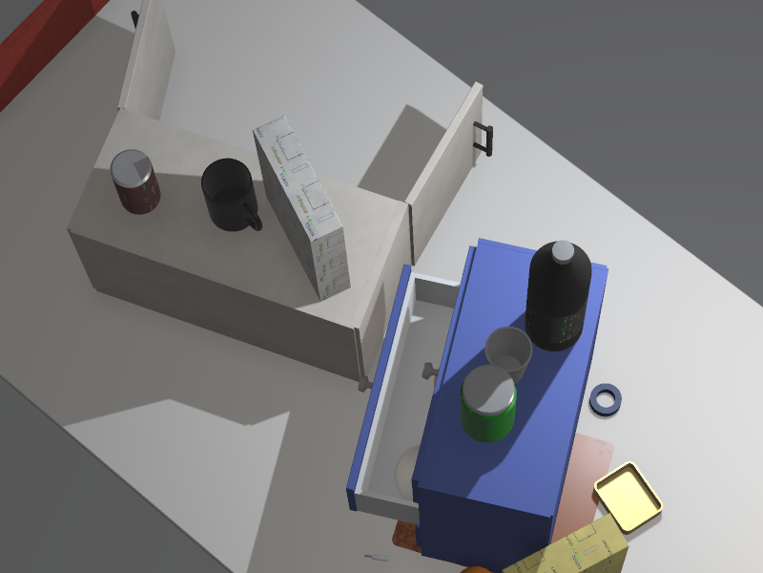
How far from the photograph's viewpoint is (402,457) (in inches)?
140.55

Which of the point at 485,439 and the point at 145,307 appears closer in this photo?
the point at 485,439

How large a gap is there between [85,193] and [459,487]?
32.45 inches

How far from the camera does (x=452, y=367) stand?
3.356 metres

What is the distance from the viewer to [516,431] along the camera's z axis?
130.66 inches

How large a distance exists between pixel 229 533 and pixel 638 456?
2.286ft

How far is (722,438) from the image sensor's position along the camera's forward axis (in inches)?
148.20

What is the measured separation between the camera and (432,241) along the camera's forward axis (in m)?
3.902

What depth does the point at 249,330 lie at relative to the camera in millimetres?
3774

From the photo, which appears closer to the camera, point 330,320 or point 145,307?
point 330,320

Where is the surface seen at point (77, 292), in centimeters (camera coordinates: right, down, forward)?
(-52.7, 1.1, 389.0)

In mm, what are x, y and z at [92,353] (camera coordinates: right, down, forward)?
(-497, 116, 3851)

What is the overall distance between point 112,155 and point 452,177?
0.584 m

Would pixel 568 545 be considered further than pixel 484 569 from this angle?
No

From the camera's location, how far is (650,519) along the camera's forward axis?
370.8cm

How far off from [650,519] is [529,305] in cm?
63.7

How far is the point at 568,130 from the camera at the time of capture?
4.771 m
